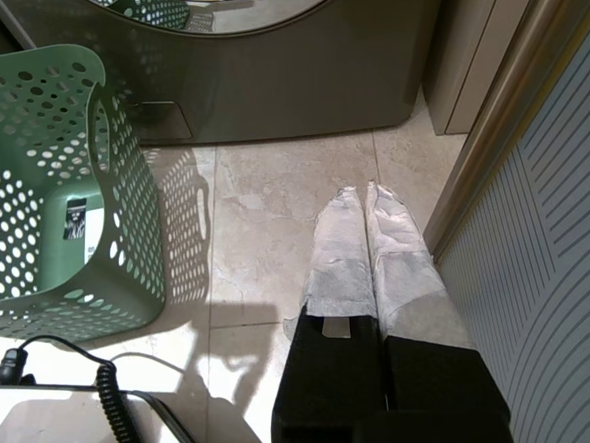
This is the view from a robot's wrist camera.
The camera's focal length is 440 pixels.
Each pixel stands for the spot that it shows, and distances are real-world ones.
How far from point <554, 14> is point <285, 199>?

0.686 m

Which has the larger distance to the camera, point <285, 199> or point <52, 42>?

point <285, 199>

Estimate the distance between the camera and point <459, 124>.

0.864 m

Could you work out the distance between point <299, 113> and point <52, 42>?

0.420 m

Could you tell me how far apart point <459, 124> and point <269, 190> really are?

0.410 m

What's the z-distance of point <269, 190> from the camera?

0.878 m

